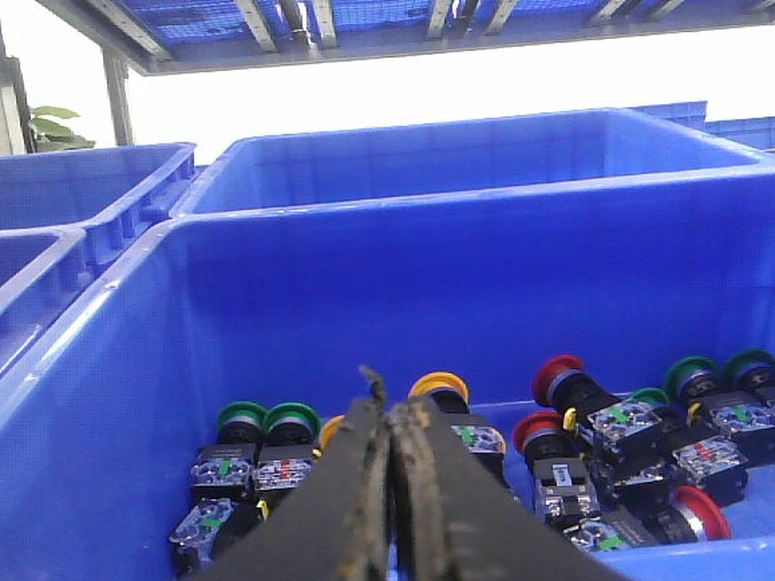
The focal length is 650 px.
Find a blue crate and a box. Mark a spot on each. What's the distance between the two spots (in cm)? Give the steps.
Blue crate: at (578, 146), depth ≈ 73.9 cm
Box: at (641, 273), depth ≈ 44.6 cm
Difference in the image plane ≈ 15.6 cm
Depth difference = 73.9 - 44.6 = 29.3 cm
Straight-line distance = sqrt(difference in the image plane^2 + depth difference^2) = sqrt(15.6^2 + 29.3^2) = 33.2 cm
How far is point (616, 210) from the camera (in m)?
0.428
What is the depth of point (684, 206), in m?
0.429
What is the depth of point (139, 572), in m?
0.306
